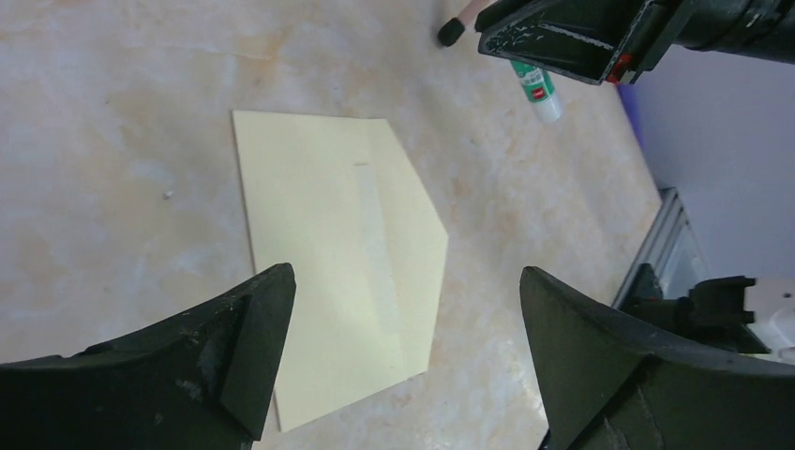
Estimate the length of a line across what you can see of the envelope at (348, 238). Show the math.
Real span ≈ 21.9 cm
Opposite edges: (329, 117), (373, 392)
Span in the image = √((373 - 329)² + (392 - 117)²) = 278 px
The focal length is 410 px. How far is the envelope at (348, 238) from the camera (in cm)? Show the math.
Distance from the camera = focal length × real span / span in the image = 410 × 21.9 / 278 = 32.3 cm
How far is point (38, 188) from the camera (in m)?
0.211
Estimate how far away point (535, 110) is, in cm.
29.0
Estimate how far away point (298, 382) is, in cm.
28.0
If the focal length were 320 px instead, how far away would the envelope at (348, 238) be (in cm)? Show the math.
Distance from the camera = focal length × real span / span in the image = 320 × 21.9 / 278 = 25.2 cm
